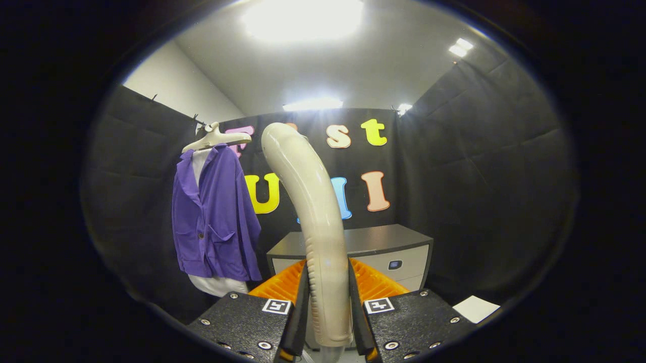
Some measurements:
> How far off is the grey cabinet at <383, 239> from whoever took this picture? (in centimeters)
54.3 cm, roughly.
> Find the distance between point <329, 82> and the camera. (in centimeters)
235.3 cm, roughly.
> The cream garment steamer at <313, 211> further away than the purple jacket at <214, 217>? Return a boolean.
false
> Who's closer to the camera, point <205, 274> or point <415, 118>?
It's point <205, 274>.
